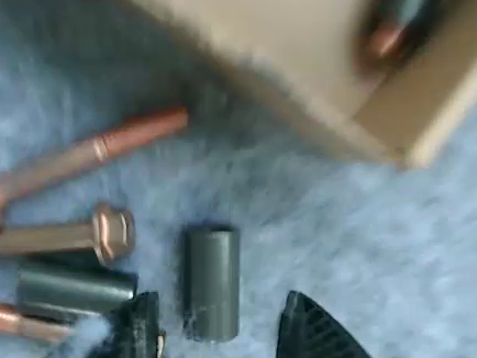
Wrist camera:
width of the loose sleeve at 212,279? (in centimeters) 1.8
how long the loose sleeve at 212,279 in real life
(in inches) 1.4
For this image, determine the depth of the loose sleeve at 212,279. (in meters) 0.146
